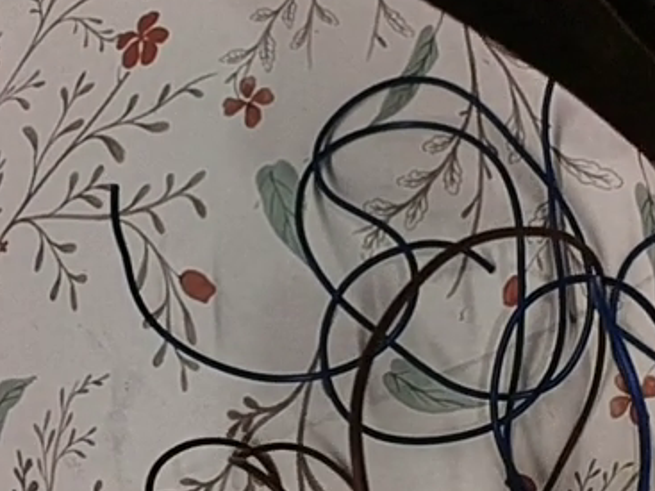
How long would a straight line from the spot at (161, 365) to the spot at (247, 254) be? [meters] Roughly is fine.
They're about 0.04 m apart.
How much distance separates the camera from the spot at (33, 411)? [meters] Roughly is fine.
Somewhere near 0.17 m.
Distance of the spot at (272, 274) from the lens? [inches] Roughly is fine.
6 in.
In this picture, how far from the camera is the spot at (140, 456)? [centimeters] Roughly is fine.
Around 16 cm.
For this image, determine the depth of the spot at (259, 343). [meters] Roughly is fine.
That's 0.16 m.
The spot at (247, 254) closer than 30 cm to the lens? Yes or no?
Yes.
